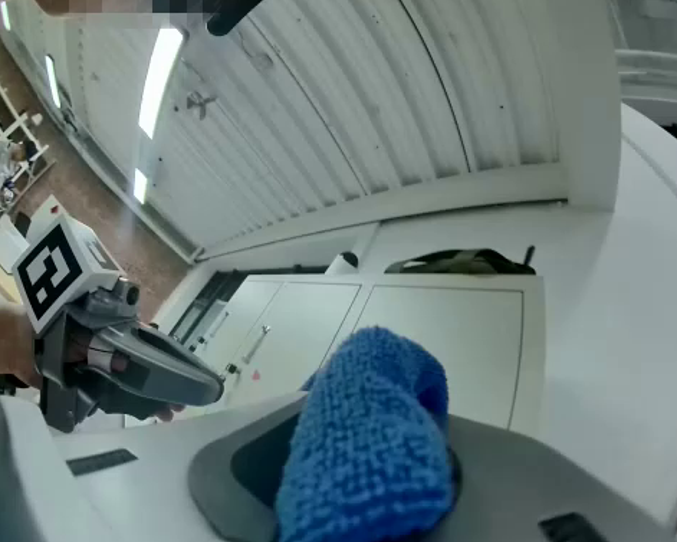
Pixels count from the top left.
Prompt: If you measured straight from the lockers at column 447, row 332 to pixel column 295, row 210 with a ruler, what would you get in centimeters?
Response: ~207.6 cm

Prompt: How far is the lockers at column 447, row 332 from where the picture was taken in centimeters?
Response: ~28.7 cm

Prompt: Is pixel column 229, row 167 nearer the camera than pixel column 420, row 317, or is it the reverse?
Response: pixel column 420, row 317

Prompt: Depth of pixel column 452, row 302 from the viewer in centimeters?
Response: ~31.5 cm

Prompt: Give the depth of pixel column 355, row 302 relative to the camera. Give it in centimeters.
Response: ~42.7 cm

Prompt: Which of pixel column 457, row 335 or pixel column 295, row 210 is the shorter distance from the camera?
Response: pixel column 457, row 335

